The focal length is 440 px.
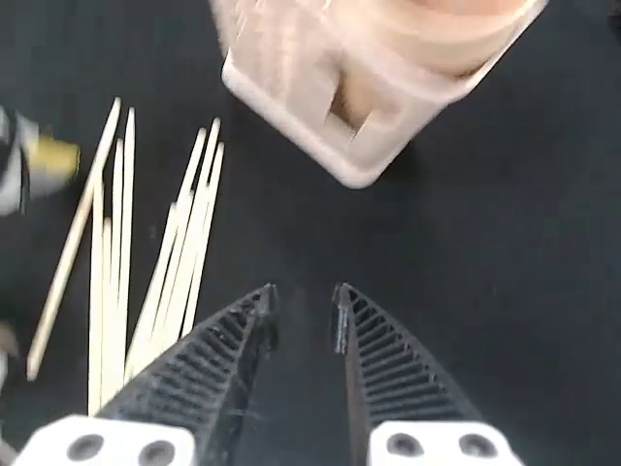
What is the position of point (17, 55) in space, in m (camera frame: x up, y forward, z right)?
(0.116, 0.300, -0.196)

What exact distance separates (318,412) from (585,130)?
0.29 metres

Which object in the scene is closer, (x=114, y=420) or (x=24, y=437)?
(x=114, y=420)

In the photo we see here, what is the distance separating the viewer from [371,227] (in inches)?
12.48

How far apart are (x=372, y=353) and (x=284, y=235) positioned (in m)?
0.21

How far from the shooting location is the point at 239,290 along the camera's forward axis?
0.30m

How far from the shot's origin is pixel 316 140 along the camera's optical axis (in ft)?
1.03

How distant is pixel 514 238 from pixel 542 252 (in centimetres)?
2.4

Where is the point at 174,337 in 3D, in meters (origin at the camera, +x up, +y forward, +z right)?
(-0.075, 0.297, -0.088)

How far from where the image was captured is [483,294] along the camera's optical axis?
322mm

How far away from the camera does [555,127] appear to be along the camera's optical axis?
338 millimetres

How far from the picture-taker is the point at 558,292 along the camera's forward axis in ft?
1.08

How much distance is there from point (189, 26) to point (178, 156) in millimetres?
94

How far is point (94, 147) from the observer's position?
301 mm

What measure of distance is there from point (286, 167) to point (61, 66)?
168mm

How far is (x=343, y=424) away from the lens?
0.998 feet

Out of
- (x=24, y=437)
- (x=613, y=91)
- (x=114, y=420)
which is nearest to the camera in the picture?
(x=114, y=420)

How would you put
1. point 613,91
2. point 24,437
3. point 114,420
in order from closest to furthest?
point 114,420 < point 24,437 < point 613,91

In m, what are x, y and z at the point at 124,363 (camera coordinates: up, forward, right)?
(-0.091, 0.293, -0.119)

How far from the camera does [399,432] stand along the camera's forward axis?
7.6 cm

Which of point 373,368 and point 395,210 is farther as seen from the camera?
point 395,210

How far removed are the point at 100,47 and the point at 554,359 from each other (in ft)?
1.29

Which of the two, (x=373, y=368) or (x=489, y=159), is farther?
(x=489, y=159)
